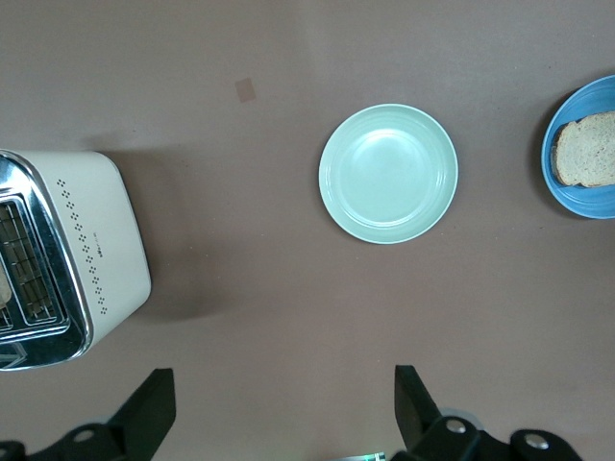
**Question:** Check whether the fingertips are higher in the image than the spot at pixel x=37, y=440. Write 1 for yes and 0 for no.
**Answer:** 1

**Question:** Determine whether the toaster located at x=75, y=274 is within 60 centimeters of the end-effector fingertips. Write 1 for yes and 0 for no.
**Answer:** 1

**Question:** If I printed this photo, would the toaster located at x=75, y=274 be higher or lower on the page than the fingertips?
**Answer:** higher

